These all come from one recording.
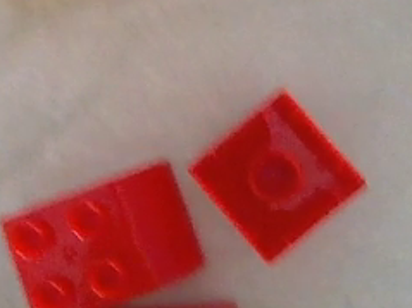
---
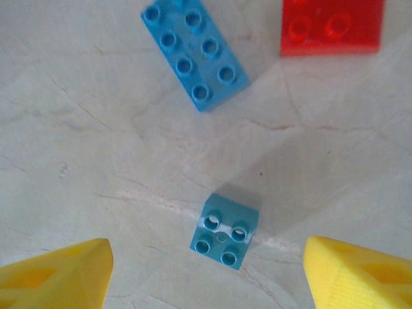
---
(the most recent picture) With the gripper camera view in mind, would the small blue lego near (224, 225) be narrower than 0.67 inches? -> No.
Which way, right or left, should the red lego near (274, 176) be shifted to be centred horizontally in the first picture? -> left
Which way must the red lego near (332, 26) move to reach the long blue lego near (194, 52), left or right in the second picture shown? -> left
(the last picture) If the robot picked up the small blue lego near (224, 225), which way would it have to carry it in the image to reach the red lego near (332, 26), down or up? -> up
